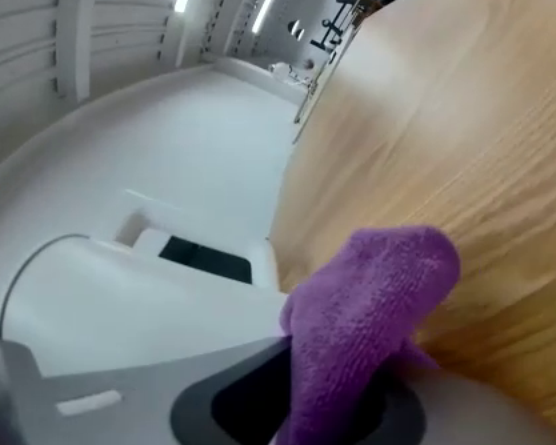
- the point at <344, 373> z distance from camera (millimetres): 61
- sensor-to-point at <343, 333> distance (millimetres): 68
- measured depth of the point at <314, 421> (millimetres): 60
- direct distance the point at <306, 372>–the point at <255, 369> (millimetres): 21
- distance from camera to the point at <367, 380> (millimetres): 60
